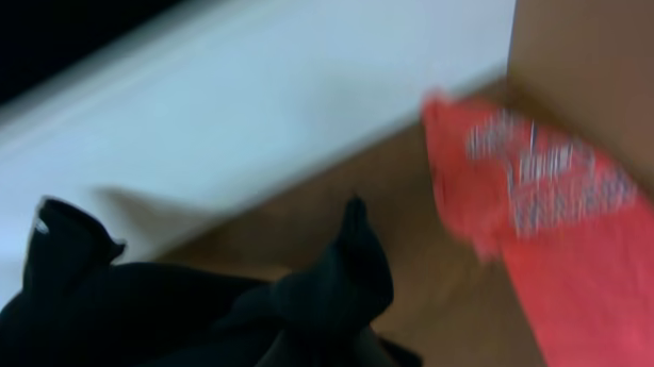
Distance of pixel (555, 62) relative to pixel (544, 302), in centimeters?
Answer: It comes to 39.9cm.
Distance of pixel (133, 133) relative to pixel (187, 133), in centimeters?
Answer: It comes to 7.8cm.
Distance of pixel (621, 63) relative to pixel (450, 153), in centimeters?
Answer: It comes to 27.3cm.
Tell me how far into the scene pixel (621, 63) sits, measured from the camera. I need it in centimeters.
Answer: Estimated at 48.7cm.
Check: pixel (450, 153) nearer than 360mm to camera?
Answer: No.
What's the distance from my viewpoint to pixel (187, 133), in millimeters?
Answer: I'd say 555mm.
